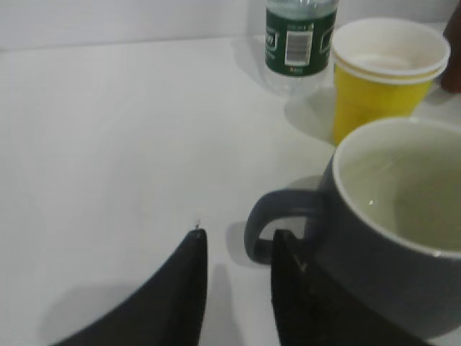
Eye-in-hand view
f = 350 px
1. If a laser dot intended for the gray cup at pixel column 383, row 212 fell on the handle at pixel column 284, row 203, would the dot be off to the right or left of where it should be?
Left
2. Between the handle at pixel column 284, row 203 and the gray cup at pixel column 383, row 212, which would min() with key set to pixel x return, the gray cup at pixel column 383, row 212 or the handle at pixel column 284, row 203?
The handle
